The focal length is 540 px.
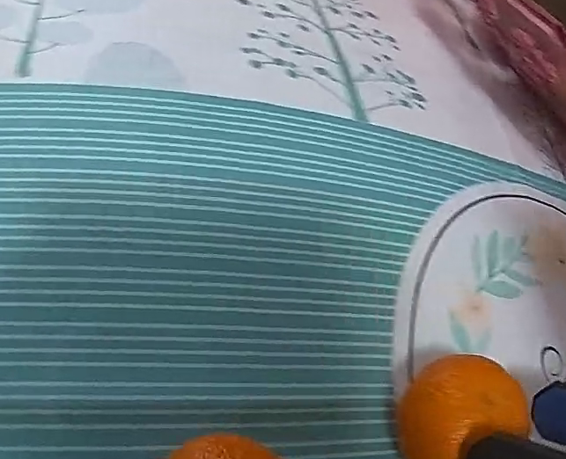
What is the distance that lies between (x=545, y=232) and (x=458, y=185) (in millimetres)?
53

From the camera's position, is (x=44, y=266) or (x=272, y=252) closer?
(x=44, y=266)

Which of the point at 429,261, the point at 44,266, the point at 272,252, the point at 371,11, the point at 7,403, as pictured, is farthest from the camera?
the point at 371,11

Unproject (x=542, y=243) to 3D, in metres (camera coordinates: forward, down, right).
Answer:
(0.228, -0.001, 0.118)

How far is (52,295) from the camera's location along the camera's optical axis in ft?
0.451

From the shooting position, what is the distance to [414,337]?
0.173 m

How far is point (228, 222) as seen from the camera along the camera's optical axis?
169 millimetres

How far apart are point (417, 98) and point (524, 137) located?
0.069m

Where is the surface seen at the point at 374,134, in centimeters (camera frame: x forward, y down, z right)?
(21.6, -4.0, 3.7)

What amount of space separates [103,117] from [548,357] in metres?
0.188

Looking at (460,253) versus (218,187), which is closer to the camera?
(218,187)

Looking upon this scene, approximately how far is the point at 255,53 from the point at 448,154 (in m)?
0.090

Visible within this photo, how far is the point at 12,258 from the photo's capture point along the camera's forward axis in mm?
138

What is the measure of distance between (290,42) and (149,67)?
66mm

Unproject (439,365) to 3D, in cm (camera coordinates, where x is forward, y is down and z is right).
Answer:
(14.5, 3.6, 4.5)

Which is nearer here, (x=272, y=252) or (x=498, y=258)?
(x=272, y=252)

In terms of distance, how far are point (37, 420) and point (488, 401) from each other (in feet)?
0.389

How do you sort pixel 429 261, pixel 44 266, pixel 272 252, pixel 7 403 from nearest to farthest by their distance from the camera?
pixel 7 403
pixel 44 266
pixel 272 252
pixel 429 261

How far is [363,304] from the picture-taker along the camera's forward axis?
0.172 m

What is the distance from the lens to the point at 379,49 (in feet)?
0.823

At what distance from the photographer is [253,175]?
18.2 cm

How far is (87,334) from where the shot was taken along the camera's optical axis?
13.5 centimetres

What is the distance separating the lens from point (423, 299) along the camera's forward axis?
183mm
